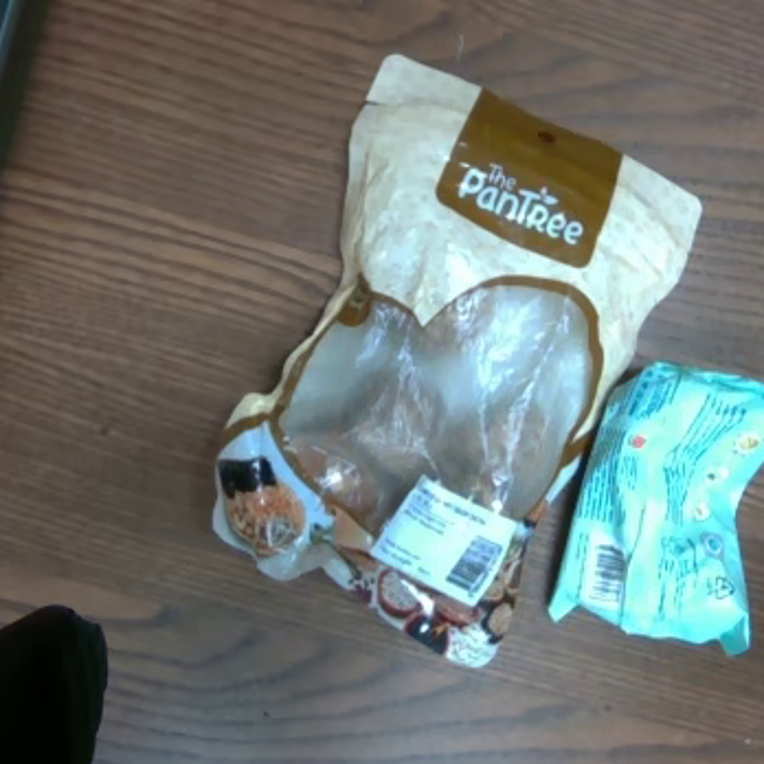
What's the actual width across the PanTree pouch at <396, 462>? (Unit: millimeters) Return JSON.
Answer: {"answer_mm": 119}
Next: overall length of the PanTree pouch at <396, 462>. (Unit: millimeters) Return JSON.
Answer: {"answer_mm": 209}
